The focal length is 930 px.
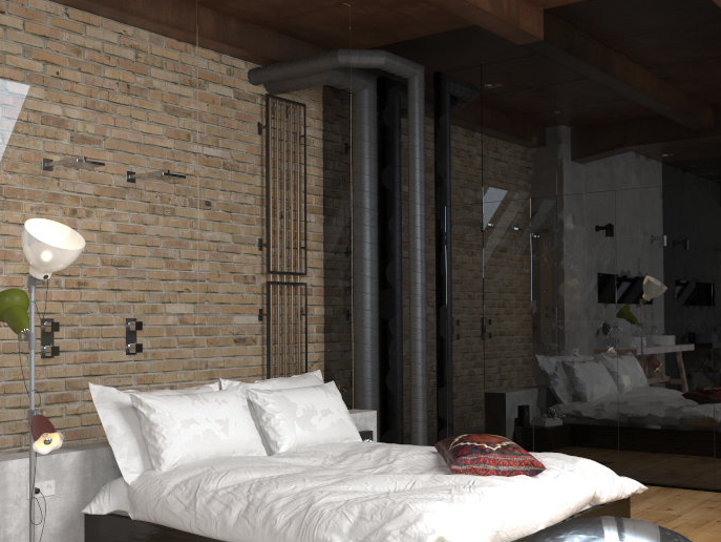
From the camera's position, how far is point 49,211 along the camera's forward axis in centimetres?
479

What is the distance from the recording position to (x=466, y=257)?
7074 millimetres

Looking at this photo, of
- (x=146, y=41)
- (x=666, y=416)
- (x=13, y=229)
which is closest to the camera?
(x=13, y=229)

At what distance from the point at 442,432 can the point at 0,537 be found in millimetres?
3644

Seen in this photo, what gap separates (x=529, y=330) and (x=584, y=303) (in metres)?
0.48

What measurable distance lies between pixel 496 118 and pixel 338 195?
54.8 inches

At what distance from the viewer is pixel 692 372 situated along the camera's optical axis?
19.5 ft

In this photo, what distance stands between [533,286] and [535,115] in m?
1.25

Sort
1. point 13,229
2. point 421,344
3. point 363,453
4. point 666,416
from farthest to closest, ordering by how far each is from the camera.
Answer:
point 421,344
point 666,416
point 363,453
point 13,229

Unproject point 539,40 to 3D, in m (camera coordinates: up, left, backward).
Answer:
(1.67, -1.31, -6.74)

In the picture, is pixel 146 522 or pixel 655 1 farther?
pixel 655 1

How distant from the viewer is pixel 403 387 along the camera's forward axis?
7399 mm

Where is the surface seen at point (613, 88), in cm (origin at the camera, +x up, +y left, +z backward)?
(126, -175, -637)

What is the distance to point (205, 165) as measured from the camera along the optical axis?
18.4 ft

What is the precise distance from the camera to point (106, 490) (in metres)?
4.52

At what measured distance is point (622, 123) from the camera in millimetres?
6318

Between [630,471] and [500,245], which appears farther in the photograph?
[500,245]

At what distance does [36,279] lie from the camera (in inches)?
168

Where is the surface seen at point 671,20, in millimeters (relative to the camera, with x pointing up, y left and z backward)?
(1672, -2073, -6131)

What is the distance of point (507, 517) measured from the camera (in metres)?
3.77

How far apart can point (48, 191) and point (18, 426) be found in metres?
1.17

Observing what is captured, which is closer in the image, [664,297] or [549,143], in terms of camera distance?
[664,297]

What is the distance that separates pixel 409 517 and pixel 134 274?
7.79 ft
